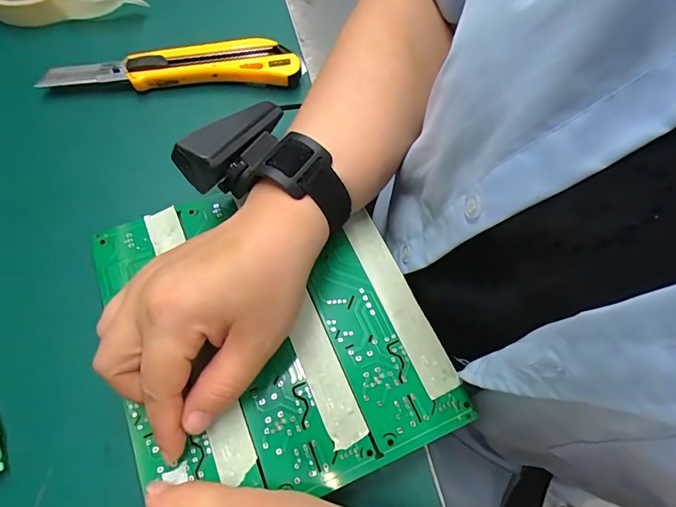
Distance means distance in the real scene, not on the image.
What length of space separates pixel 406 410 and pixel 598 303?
4.73 inches

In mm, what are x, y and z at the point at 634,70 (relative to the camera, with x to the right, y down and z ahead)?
(101, -62, 142)

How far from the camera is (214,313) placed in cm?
18.9

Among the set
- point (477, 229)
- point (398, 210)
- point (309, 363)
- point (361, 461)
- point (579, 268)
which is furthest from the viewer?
point (398, 210)

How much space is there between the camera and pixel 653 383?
126 millimetres

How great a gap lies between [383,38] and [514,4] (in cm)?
12.1

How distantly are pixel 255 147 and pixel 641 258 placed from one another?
195 mm

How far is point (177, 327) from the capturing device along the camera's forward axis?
0.605 ft

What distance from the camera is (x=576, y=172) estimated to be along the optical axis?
0.16 m

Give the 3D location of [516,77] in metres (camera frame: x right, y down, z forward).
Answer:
(0.069, -0.068, 0.161)

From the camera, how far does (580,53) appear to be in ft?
0.47

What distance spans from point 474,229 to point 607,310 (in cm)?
7.0

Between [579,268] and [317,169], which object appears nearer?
[579,268]

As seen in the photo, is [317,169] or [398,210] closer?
[317,169]

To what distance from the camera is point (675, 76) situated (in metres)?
0.14

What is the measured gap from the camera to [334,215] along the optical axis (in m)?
0.24

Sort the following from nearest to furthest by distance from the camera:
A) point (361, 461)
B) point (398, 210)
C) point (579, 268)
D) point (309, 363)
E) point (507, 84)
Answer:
1. point (579, 268)
2. point (507, 84)
3. point (361, 461)
4. point (309, 363)
5. point (398, 210)

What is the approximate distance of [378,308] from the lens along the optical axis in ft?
0.82

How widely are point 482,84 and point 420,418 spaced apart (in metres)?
0.17

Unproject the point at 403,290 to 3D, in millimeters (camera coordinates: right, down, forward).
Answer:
(40, 23, 254)

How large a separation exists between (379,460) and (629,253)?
6.00 inches

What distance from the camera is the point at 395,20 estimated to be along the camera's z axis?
10.68 inches

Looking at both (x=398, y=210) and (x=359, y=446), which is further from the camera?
(x=398, y=210)
